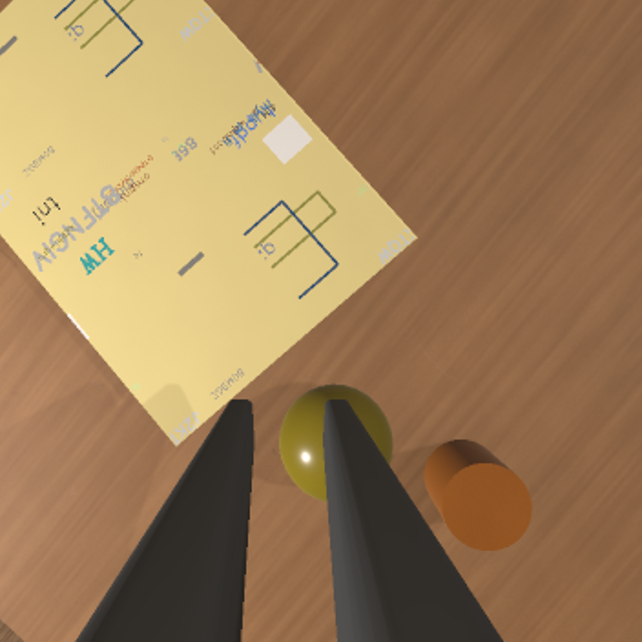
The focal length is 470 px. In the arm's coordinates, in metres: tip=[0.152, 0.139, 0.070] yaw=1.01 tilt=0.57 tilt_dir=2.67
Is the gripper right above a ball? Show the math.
Ball: pixel (309, 434)
Spot straight below the gripper: (300, 367)
Gap right in the image ≈ 0.004 m
Gap up in the image ≈ -0.018 m
Image right, in the arm's axes = (cos(yaw), sin(yaw)) = (cos(1.01), sin(1.01)) = (0.532, 0.847)
Image up, in the arm's axes = (-sin(yaw), cos(yaw)) = (-0.847, 0.532)
Move = gap right * image right + gap up * image up = 0.004 * (0.532, 0.847) + (-0.018) * (-0.847, 0.532) = (0.017, -0.006) m
Goal = tip + move = (0.152, 0.139) + (0.017, -0.006) = (0.169, 0.133) m
Distance to move = sqrt(0.017^2 + (-0.006)^2) = 0.018 m
Lined up (within 0.02 m)? 0.018 < 0.02, so yes
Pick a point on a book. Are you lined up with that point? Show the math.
Book: pixel (154, 177)
Spot straight below the gripper: (300, 367)
Gap right in the image ≈ -0.058 m
Gap up in the image ≈ 0.079 m
Image right, in the arm's axes = (cos(yaw), sin(yaw)) = (cos(1.01), sin(1.01)) = (0.532, 0.847)
Image up, in the arm's axes = (-sin(yaw), cos(yaw)) = (-0.847, 0.532)
Move = gap right * image right + gap up * image up = -0.058 * (0.532, 0.847) + 0.079 * (-0.847, 0.532) = (-0.098, -0.007) m
Goal = tip + move = (0.152, 0.139) + (-0.098, -0.007) = (0.054, 0.132) m
Distance to move = sqrt((-0.098)^2 + (-0.007)^2) = 0.098 m
Lined up (within 0.02 m)? 0.098 >= 0.02, so no
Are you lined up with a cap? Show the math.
Cap: pixel (476, 495)
Spot straight below the gripper: (300, 367)
Gap right in the image ≈ 0.063 m
Gap up in the image ≈ -0.041 m
Image right, in the arm's axes = (cos(yaw), sin(yaw)) = (cos(1.01), sin(1.01)) = (0.532, 0.847)
Image up, in the arm's axes = (-sin(yaw), cos(yaw)) = (-0.847, 0.532)
Move = gap right * image right + gap up * image up = 0.063 * (0.532, 0.847) + (-0.041) * (-0.847, 0.532) = (0.068, 0.032) m
Goal = tip + move = (0.152, 0.139) + (0.068, 0.032) = (0.220, 0.171) m
Distance to move = sqrt(0.068^2 + 0.032^2) = 0.075 m
Lined up (within 0.02 m)? 0.075 >= 0.02, so no
